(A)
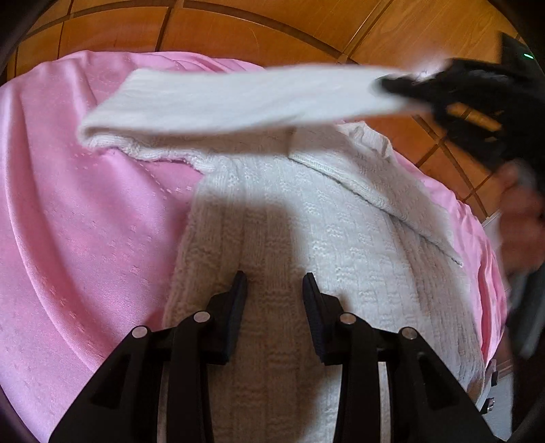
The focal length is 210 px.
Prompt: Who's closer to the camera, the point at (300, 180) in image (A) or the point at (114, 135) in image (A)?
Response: The point at (114, 135) in image (A)

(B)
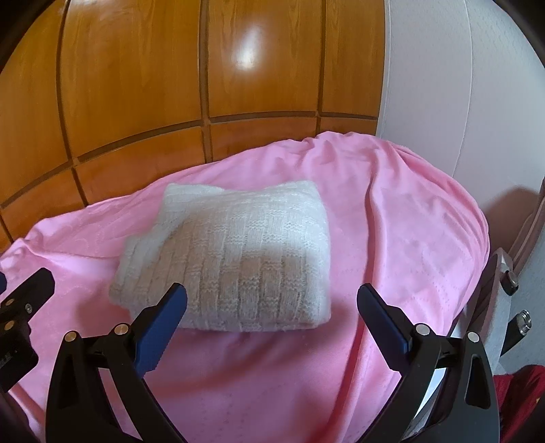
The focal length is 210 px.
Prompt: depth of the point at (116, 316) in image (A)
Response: ~7.7 cm

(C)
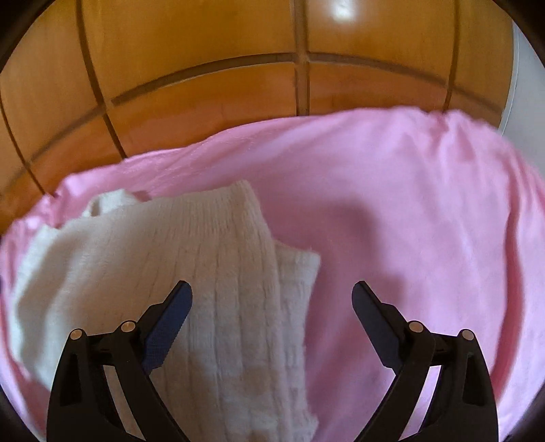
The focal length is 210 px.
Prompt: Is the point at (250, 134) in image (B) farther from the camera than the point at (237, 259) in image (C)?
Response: Yes

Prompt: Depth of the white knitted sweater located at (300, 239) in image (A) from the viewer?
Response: ~15.0 cm

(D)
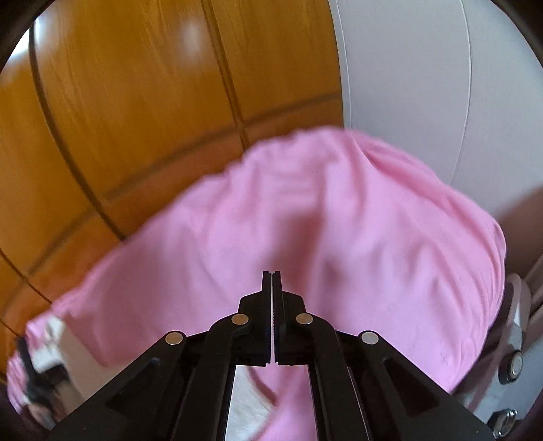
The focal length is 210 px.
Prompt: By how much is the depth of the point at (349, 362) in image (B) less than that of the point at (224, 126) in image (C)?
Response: 18.9 cm

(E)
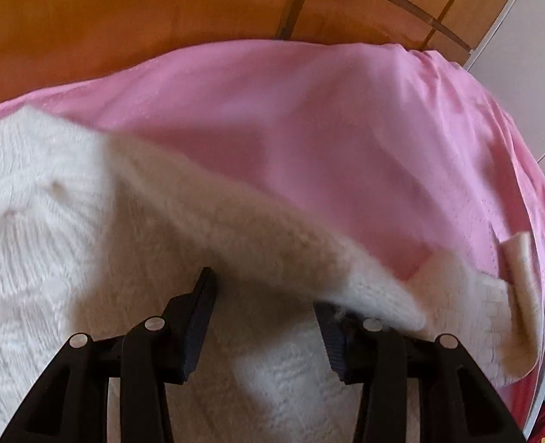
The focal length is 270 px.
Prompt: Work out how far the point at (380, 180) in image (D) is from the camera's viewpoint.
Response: ~35.0 cm

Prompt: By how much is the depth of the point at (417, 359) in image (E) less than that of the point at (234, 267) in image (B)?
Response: 13.1 cm

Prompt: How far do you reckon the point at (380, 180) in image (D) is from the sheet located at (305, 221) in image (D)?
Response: ~16.9 cm

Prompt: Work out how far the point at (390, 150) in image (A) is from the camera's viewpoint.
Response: ~33.0 cm

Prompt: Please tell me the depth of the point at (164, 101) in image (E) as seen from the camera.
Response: ~18.6 cm

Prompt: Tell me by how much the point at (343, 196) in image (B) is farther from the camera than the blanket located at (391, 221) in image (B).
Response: ~7.2 cm

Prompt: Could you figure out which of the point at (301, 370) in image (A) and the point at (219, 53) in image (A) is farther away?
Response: The point at (219, 53) in image (A)

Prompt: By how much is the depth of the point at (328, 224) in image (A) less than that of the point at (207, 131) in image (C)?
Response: 18.7 cm

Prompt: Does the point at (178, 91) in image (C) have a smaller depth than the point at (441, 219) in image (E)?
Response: No

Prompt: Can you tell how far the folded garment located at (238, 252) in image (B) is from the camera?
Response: ~21.0 cm

